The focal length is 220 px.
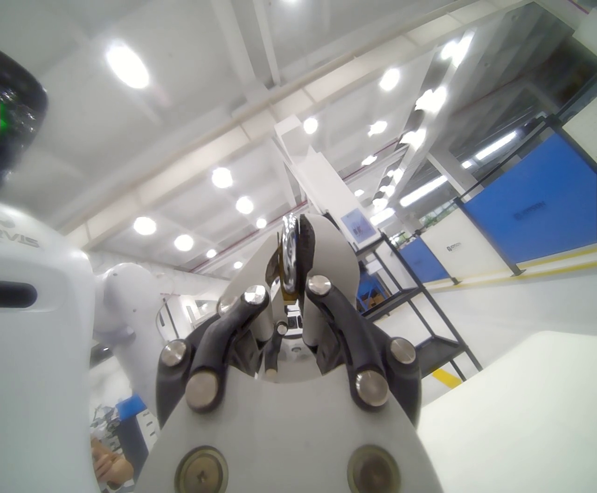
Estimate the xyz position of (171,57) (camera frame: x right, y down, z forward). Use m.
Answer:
(-1.413, -1.974, 2.395)

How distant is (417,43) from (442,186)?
4075 mm

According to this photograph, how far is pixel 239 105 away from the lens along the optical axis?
10.880 feet

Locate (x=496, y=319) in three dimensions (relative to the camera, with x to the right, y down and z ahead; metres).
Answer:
(1.816, 0.774, 1.939)

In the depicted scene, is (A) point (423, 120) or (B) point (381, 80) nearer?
(B) point (381, 80)

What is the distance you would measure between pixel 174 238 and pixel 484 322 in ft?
17.489

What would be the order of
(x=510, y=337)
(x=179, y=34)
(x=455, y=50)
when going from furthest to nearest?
(x=455, y=50), (x=179, y=34), (x=510, y=337)

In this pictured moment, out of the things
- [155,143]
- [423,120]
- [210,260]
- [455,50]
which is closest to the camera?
[155,143]

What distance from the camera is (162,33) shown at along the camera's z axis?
7.075ft

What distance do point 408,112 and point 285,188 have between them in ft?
10.208

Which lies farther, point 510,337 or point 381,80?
point 381,80

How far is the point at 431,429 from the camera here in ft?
1.398

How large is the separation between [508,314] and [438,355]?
1365 millimetres

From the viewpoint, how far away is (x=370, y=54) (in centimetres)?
317.5

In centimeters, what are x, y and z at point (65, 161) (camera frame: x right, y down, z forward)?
(-300.0, -93.6, 268.3)

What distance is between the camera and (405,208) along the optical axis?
253.72 inches

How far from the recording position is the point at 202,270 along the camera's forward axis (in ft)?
20.772

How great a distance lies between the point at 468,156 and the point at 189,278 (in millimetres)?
8178

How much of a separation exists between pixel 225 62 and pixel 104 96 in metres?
1.465

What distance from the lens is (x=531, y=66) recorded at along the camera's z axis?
4.478 meters

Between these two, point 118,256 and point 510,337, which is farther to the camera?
point 118,256

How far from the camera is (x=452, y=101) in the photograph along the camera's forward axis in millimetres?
4435

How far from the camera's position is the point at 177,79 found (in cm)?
262.1
